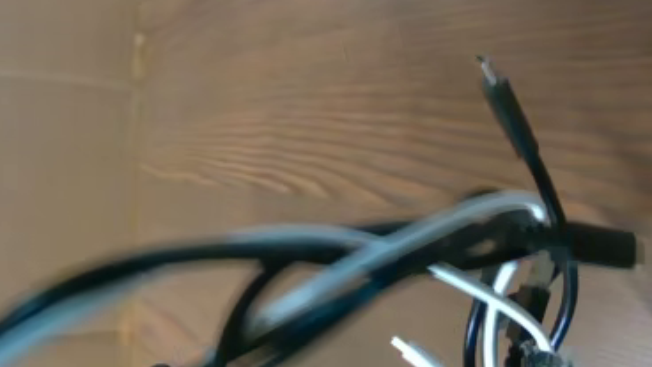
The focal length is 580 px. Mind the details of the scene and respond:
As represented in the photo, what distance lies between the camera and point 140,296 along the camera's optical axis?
871 millimetres

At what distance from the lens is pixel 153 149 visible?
84.5cm

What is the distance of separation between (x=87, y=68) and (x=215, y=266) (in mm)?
394

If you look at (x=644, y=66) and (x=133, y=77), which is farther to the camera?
(x=133, y=77)

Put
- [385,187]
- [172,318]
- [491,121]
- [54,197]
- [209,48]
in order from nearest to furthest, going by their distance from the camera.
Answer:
[491,121] → [385,187] → [209,48] → [172,318] → [54,197]

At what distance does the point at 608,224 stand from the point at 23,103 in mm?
778

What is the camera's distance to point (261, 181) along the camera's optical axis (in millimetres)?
585

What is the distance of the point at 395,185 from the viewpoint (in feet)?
1.393

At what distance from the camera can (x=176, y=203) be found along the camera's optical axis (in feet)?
2.503

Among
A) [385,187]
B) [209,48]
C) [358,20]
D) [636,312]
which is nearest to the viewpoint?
[636,312]

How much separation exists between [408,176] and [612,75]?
156mm

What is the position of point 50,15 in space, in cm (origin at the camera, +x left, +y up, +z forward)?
(38.7, 23.6, 82.1)

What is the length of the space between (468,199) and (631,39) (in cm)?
13.1

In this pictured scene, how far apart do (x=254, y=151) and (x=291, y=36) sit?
0.124 metres

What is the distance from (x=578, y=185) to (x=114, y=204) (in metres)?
0.745

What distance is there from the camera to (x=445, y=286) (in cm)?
38.3

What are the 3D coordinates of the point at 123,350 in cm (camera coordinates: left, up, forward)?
(32.7, -26.9, 92.1)

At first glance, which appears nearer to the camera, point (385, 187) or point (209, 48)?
point (385, 187)

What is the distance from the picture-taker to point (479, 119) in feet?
1.194

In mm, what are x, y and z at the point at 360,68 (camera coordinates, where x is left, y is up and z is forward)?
(-28, 91, 463)

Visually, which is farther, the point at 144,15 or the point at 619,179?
the point at 144,15

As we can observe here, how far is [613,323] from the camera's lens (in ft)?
0.944

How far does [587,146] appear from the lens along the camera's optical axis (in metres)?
0.304
